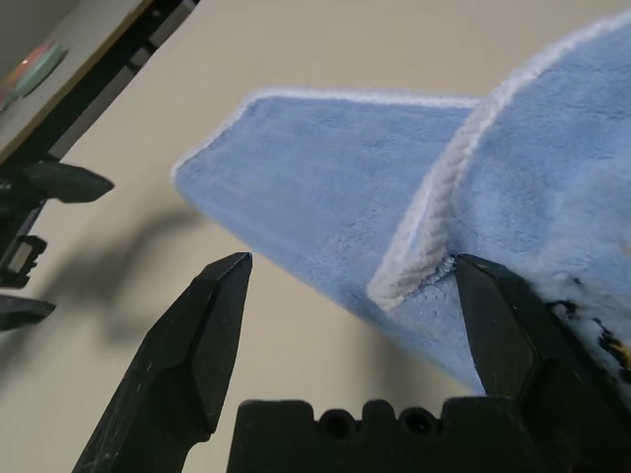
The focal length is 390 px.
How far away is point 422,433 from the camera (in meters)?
0.062

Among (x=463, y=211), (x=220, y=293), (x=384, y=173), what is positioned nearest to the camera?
(x=220, y=293)

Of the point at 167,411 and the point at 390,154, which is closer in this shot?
the point at 167,411

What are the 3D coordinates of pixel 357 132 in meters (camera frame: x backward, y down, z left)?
(-0.209, -0.056, -0.025)

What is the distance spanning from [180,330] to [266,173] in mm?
165

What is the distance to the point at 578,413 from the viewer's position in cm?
6.6

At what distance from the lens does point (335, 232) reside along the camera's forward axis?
181mm

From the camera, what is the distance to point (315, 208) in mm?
196

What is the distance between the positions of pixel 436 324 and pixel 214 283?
79mm

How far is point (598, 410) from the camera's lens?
2.46 inches

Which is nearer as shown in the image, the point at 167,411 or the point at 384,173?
the point at 167,411

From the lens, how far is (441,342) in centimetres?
13.2

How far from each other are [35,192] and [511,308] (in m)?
0.289

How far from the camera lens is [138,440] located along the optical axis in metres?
0.062

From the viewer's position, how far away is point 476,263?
0.363ft

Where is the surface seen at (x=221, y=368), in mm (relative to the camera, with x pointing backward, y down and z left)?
(-91, 31, 21)

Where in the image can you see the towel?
(601, 334)
